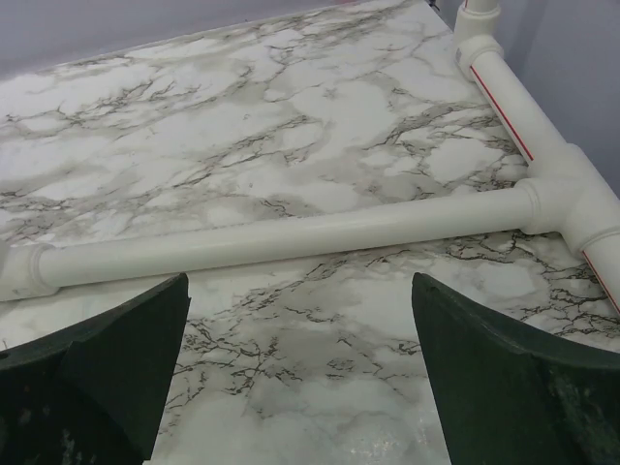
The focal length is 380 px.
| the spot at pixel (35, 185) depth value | 0.313 metres |
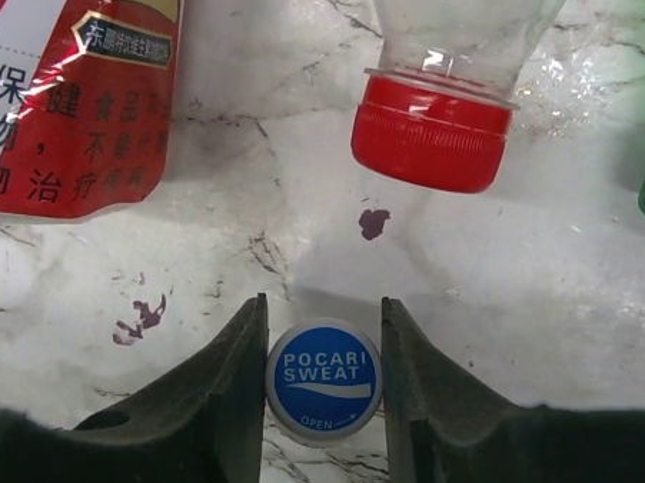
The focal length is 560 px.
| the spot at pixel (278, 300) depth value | 0.168 metres |
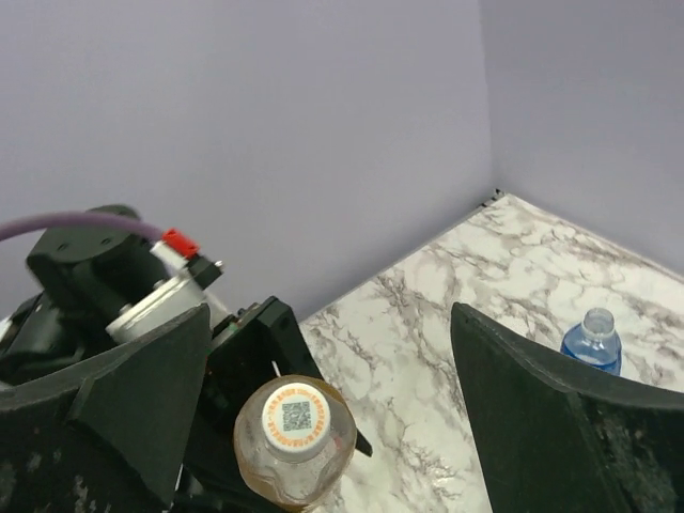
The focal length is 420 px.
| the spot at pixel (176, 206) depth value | 0.639 metres |
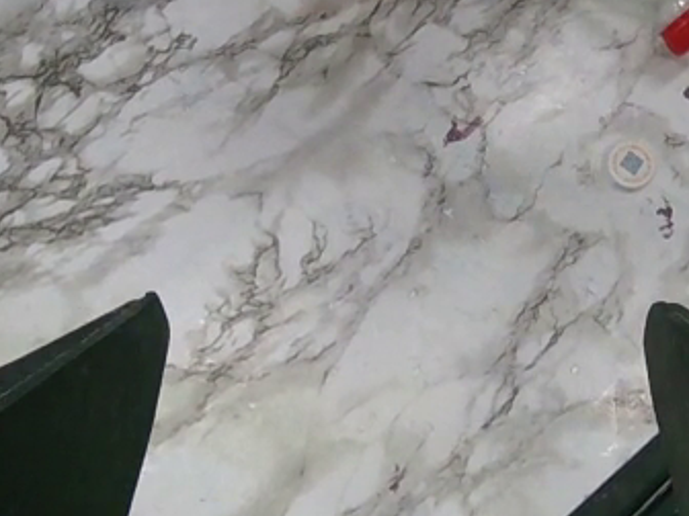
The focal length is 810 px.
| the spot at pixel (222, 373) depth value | 0.457 metres |
